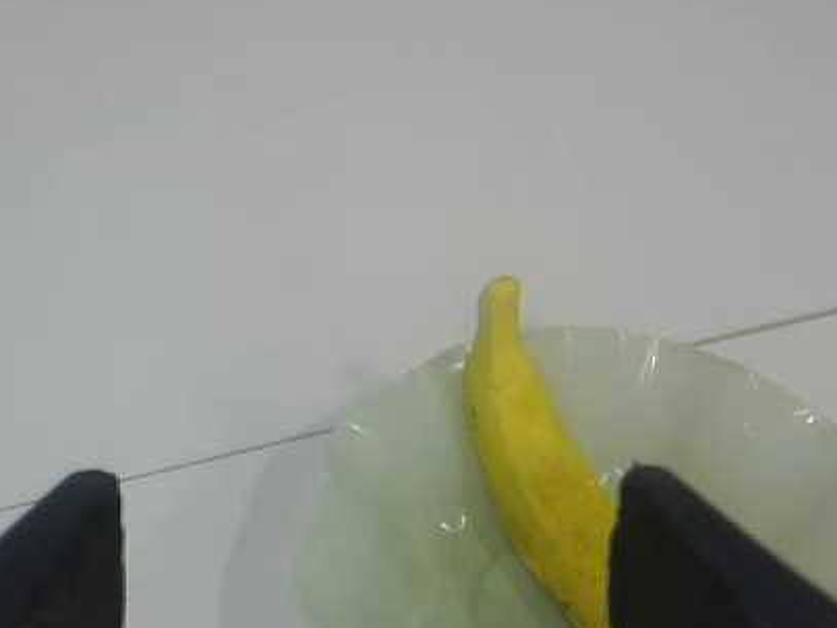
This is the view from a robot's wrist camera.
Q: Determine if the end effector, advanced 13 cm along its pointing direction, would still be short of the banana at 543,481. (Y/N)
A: Y
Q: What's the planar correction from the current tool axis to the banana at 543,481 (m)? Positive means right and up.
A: (0.072, -0.145)
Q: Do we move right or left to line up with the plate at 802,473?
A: right
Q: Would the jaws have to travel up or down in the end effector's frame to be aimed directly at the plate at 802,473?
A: down
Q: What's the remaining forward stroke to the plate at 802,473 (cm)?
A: 24.1
